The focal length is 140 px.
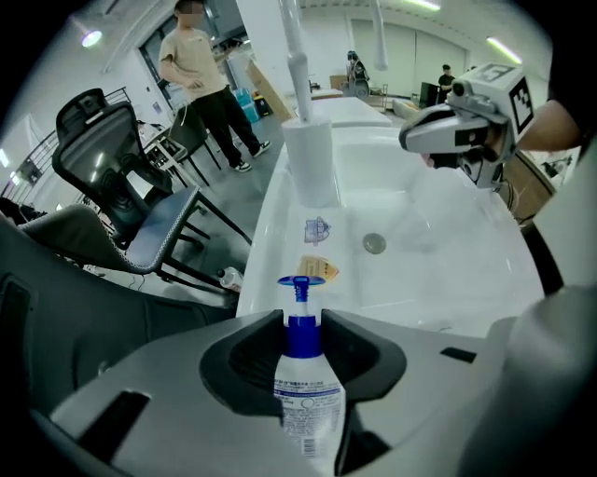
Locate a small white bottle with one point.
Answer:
[306, 396]

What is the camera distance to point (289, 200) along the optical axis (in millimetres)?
209

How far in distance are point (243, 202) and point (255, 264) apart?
3.532ft

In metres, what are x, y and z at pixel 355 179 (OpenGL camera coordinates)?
(0.162, 0.178, -0.371)

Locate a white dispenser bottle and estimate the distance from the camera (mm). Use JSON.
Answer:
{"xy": [312, 162], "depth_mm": 147}

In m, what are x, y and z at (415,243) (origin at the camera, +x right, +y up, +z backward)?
(0.299, -0.007, -0.304)

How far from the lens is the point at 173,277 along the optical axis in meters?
0.609

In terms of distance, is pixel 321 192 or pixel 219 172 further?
pixel 219 172

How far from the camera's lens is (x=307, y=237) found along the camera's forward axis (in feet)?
0.588

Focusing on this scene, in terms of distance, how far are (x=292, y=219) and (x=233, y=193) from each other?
1.217 m

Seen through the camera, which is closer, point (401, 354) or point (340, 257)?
point (401, 354)

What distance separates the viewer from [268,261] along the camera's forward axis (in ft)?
0.492

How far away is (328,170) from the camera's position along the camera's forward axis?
0.535 ft

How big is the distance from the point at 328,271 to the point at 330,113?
725 mm

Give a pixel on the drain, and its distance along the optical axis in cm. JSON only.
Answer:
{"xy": [374, 244], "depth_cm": 32.8}

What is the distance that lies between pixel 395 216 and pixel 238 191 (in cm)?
123.3

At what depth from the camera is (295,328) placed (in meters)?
0.100

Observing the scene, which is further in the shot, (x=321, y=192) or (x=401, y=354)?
(x=321, y=192)

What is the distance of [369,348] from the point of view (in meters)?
0.053

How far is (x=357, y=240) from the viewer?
0.341 metres
